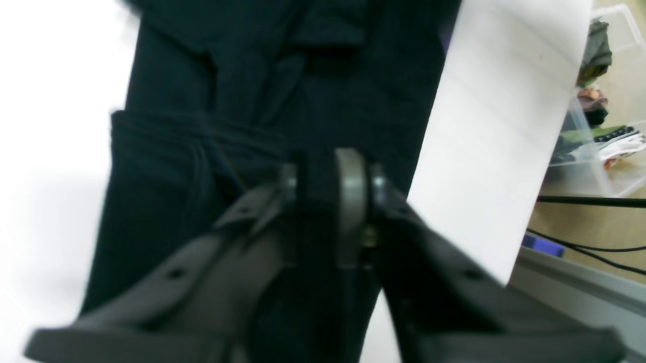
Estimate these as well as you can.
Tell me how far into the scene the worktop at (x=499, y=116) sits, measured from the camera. 0.219 m
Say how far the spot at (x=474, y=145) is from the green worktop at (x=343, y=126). I don't see the green worktop anywhere in the frame.
